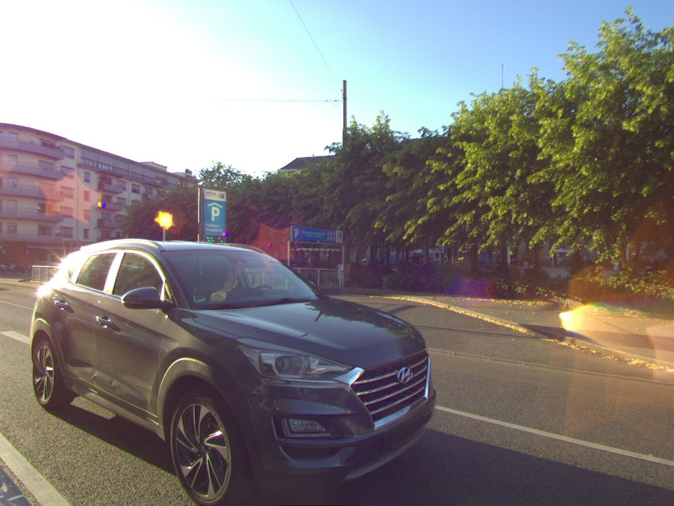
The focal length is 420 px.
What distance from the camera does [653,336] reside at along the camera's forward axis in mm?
8474

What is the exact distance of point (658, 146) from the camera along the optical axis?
11170 mm

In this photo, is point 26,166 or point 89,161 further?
point 89,161

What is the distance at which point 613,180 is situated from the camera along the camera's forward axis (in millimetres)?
11784

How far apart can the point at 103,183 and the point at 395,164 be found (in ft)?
197

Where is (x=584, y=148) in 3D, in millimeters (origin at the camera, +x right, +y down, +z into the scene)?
(6753, -2780, 11868)

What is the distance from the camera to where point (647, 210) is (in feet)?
38.2

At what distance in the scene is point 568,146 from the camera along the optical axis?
12572 mm

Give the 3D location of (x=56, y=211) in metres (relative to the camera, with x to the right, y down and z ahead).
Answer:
(-39.07, -5.53, 56.40)

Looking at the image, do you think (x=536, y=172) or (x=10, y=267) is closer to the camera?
(x=536, y=172)

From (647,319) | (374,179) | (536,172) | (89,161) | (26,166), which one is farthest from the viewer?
(89,161)

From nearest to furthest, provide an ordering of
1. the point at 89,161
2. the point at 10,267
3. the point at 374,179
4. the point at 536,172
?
the point at 536,172 → the point at 374,179 → the point at 10,267 → the point at 89,161

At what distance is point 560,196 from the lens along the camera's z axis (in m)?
13.2

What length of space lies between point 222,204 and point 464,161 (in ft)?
30.3

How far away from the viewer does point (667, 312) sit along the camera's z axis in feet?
38.8

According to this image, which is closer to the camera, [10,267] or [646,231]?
[646,231]

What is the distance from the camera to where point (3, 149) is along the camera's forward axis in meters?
49.9

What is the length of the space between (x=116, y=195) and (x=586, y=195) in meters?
70.5

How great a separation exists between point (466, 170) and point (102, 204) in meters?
62.2

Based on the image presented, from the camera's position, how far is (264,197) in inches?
1105

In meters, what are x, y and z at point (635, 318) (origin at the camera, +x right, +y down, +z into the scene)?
(7.39, 1.59, 10.87)

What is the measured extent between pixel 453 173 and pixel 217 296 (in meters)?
14.0

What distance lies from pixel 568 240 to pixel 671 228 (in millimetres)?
2430
